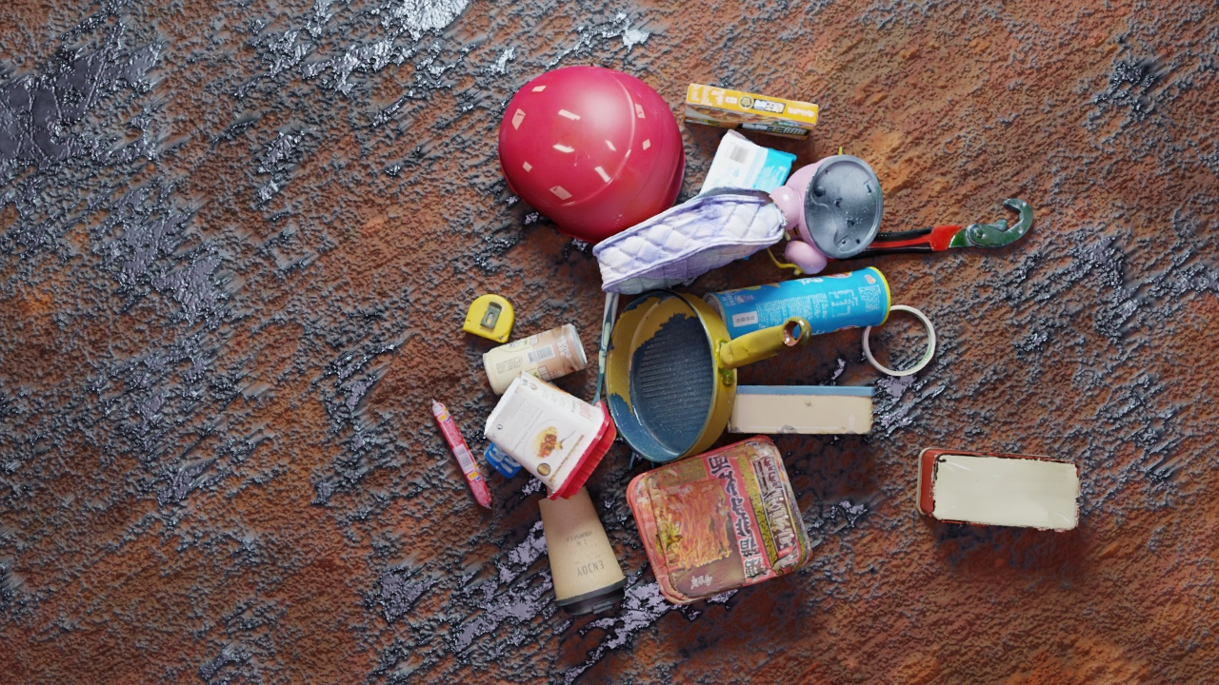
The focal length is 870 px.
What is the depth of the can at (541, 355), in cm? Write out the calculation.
Endpoints: (487, 374), (582, 344)
Real size ≈ 12.2 cm
Size in the image = sqrt((582 - 487)^2 + (374 - 344)^2) = 100 px
Depth = focal length * real size / size in the image = 870 * 12.2 / 100 = 106.1 cm
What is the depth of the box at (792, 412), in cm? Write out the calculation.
Endpoints: (732, 410), (872, 411)
Real size ≈ 16.6 cm
Size in the image = sqrt((872 - 732)^2 + (411 - 410)^2) = 140 px
Depth = focal length * real size / size in the image = 870 * 16.6 / 140 = 103.2 cm
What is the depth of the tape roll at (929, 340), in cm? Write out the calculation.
Endpoints: (861, 340), (936, 340)
Real size ≈ 9.2 cm
Size in the image = 936 - 861 = 75 px
Depth = focal length * real size / size in the image = 870 * 9.2 / 75 = 106.7 cm
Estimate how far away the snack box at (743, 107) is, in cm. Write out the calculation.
Endpoints: (686, 101), (816, 123)
Real size ≈ 15.8 cm
Size in the image = sqrt((816 - 686)^2 + (123 - 101)^2) = 132 px
Depth = focal length * real size / size in the image = 870 * 15.8 / 132 = 104.1 cm
